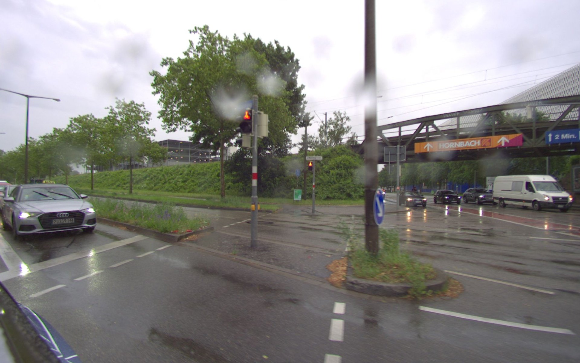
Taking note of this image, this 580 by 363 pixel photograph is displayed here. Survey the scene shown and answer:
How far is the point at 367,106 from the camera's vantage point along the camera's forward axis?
5.00 m

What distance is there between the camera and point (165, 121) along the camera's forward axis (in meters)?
24.8

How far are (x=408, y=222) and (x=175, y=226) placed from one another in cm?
1060

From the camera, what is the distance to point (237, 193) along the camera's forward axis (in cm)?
3879

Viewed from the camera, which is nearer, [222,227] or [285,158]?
[222,227]

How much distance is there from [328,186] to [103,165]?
35.7m

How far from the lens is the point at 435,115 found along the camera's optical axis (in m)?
30.8

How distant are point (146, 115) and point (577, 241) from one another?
129 feet

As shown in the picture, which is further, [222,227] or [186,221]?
[222,227]

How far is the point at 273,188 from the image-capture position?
35.4m

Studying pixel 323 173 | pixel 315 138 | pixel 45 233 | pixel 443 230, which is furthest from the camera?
pixel 315 138

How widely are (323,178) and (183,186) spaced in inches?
1093

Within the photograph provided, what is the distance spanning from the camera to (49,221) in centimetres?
782

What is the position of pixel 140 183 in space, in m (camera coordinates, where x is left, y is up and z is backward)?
(32.14, -0.56, -67.04)

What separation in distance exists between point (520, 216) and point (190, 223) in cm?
2520

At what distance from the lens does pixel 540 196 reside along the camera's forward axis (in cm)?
2089

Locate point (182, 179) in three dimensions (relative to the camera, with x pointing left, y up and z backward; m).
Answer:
(18.50, 0.15, -54.16)

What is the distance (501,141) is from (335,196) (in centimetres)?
1525

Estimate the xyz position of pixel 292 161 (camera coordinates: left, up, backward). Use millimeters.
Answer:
(-1015, 2568, -41492)

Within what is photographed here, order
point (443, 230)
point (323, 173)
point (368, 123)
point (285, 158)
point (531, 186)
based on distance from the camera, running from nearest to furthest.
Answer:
point (368, 123), point (443, 230), point (531, 186), point (323, 173), point (285, 158)

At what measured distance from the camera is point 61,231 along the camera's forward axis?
810cm

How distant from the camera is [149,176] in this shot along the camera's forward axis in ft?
221

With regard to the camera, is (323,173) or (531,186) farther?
(323,173)
